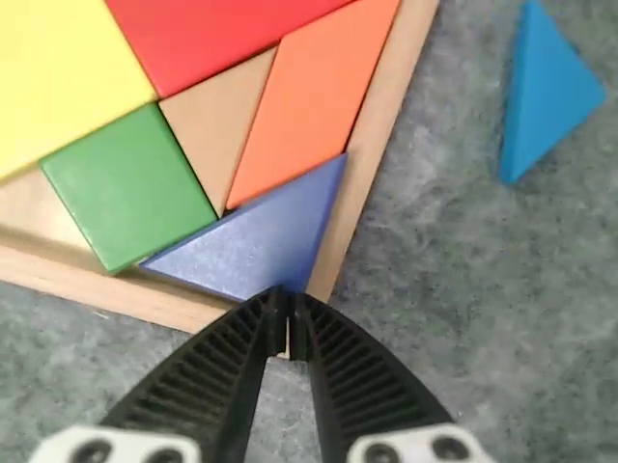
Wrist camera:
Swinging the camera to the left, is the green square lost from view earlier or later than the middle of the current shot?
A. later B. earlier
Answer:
A.
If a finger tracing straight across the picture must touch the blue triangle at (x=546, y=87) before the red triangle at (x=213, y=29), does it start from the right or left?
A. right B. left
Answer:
A.
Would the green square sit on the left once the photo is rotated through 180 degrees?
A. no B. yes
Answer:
A.
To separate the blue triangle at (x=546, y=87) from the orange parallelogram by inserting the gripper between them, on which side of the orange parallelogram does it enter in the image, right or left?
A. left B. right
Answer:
B.
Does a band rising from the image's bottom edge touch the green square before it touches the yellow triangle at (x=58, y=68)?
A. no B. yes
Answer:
B.
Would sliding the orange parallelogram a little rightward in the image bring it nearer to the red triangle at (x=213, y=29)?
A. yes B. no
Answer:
B.
